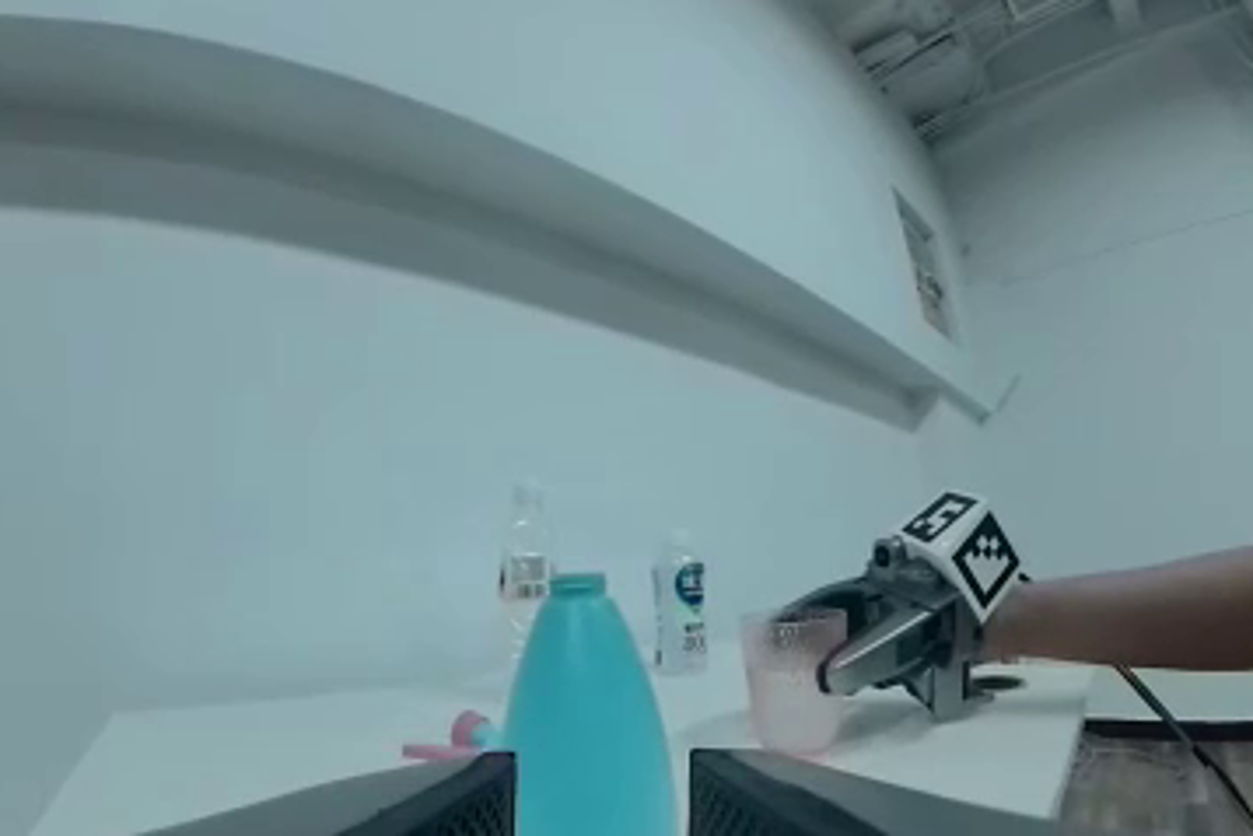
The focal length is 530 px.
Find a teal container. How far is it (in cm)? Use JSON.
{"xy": [593, 813], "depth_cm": 18.8}
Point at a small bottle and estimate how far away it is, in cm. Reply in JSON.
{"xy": [680, 578], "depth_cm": 62.0}
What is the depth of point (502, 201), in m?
0.75
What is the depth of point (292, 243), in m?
0.58
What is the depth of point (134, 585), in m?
0.45
